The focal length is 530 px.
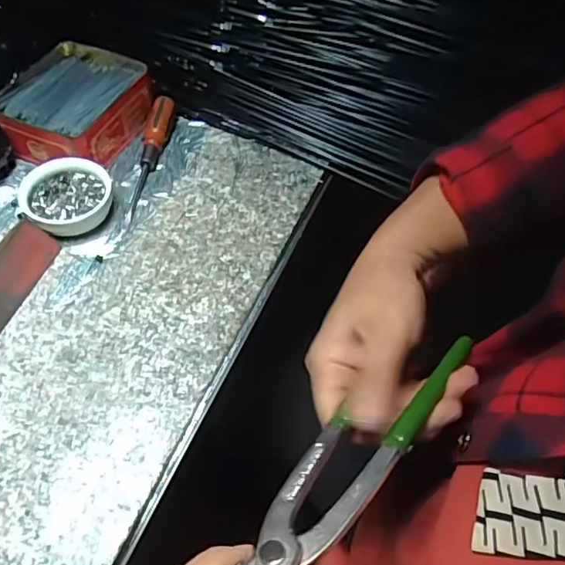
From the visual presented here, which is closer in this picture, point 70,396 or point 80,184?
point 70,396

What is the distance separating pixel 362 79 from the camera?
0.538m

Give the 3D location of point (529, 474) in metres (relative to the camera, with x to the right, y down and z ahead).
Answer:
(0.116, 0.091, 0.251)

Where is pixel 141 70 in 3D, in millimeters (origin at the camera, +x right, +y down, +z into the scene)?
(-135, -199, 516)

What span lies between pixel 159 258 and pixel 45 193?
11.7 cm

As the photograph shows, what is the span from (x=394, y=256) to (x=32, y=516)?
0.268m

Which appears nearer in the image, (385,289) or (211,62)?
(385,289)

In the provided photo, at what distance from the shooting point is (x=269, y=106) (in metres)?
0.536

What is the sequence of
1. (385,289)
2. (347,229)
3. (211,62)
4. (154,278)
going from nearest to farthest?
(385,289) → (154,278) → (211,62) → (347,229)

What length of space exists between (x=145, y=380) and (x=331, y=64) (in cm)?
36.0

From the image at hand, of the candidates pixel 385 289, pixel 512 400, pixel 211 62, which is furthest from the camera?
pixel 211 62

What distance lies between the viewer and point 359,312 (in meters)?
0.301

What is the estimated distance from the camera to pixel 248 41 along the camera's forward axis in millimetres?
545

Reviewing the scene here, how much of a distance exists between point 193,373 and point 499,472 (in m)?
0.201

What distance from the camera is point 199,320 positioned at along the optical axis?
395 mm

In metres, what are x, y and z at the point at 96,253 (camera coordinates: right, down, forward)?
(-0.153, -0.023, 0.430)

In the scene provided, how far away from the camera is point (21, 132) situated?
1.510 feet

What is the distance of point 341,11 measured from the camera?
0.546 m

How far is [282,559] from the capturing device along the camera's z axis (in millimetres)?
209

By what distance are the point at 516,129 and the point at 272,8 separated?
0.309 m

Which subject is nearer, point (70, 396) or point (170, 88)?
point (70, 396)

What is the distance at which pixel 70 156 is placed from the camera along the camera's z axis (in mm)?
454

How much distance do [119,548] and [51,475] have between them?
0.064 meters
